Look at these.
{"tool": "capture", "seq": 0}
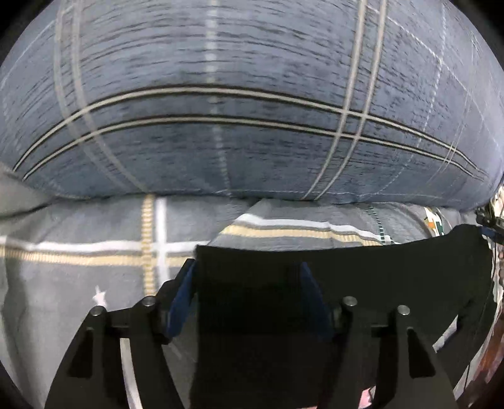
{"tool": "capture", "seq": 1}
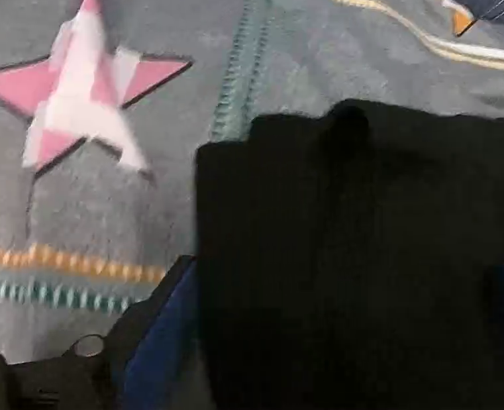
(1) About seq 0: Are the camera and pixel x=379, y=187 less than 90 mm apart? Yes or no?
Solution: no
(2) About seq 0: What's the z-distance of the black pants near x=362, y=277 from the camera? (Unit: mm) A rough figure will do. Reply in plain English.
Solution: Roughly 122 mm.
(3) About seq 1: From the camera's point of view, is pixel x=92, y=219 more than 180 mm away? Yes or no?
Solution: no
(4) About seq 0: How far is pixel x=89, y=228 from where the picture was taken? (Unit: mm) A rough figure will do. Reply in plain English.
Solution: 109 mm from the camera.
